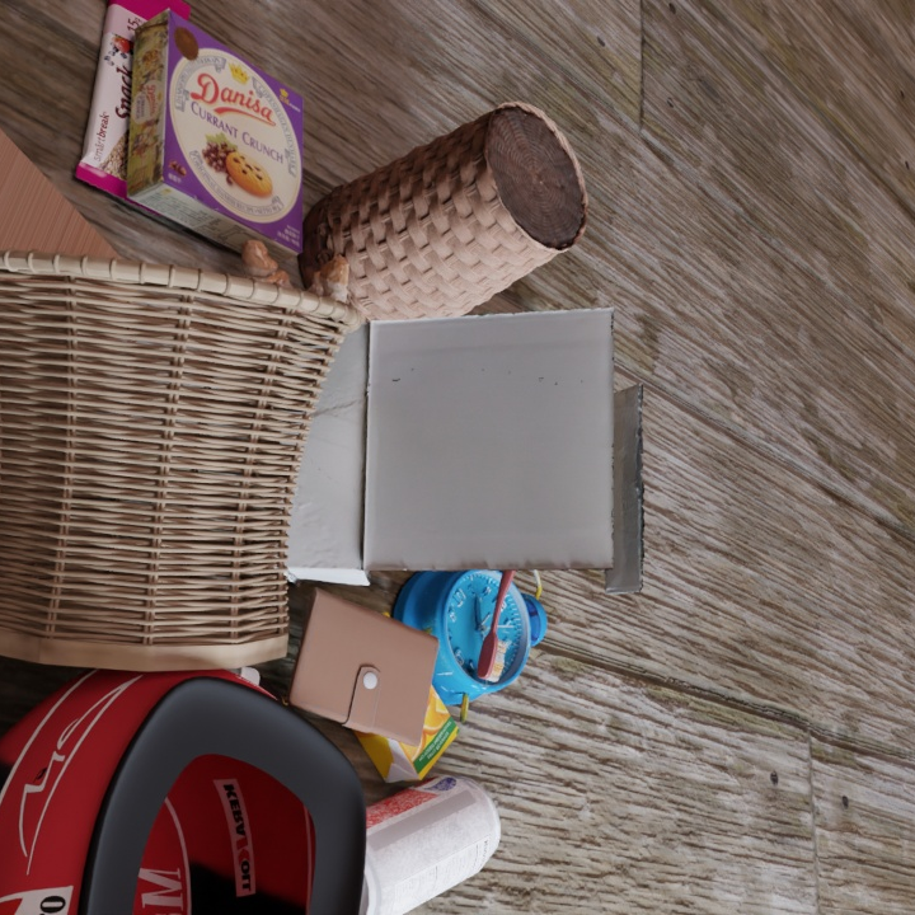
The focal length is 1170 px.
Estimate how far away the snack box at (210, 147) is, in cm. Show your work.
Edge pixels: (145, 23), (295, 256)
Actual size ≈ 21.2 cm
Size in pixels = sqrt((295 - 145)^2 + (256 - 23)^2) = 277 px
Depth = focal length * actual size / size in pixels = 1170 * 21.2 / 277 = 89.5 cm
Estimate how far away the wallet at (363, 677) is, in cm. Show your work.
Edge pixels: (300, 649), (431, 685)
Actual size ≈ 9.9 cm
Size in pixels = sqrt((431 - 300)^2 + (685 - 649)^2) = 136 px
Depth = focal length * actual size / size in pixels = 1170 * 9.9 / 136 = 85.2 cm
